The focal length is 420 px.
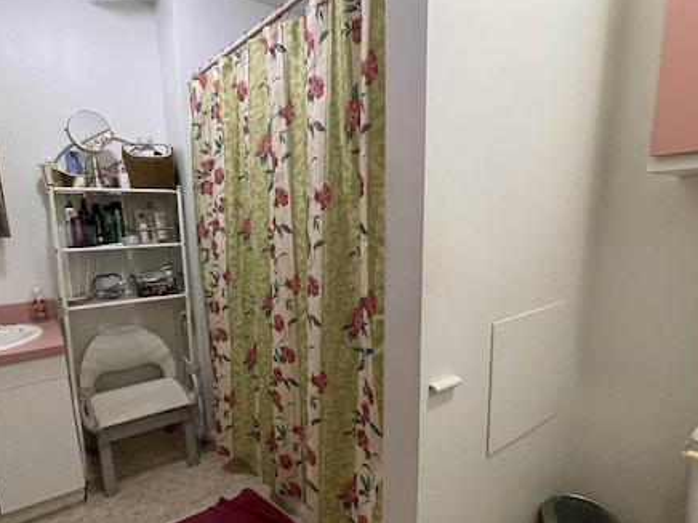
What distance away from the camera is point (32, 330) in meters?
1.90

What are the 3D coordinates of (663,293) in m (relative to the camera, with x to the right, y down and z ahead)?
(0.99, 0.11, 1.39)

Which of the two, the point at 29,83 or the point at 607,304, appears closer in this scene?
the point at 607,304

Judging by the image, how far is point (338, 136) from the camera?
1304 millimetres

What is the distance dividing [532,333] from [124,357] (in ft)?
6.60

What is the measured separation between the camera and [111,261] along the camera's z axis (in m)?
2.27

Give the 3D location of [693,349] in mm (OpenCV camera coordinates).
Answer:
(1051, 277, 1328)

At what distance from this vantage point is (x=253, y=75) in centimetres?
164

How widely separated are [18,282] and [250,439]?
55.4 inches

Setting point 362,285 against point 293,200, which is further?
point 293,200

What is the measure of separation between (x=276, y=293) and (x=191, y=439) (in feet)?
3.68

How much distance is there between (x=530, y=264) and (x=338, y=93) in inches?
29.9

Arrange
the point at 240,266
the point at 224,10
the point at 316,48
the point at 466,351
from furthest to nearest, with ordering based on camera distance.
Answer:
the point at 224,10, the point at 240,266, the point at 316,48, the point at 466,351

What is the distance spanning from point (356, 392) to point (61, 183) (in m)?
1.74

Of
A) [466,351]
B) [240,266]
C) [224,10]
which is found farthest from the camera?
[224,10]

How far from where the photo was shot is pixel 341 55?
4.13 feet

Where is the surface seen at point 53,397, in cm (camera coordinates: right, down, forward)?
(-128, 59, 170)

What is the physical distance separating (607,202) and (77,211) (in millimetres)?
2322

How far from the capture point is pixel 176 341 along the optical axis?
2486 mm

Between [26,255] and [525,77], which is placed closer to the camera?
[525,77]

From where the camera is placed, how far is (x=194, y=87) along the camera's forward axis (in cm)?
204

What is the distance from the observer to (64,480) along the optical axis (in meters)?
1.74

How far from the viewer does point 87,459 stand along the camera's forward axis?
82.7 inches
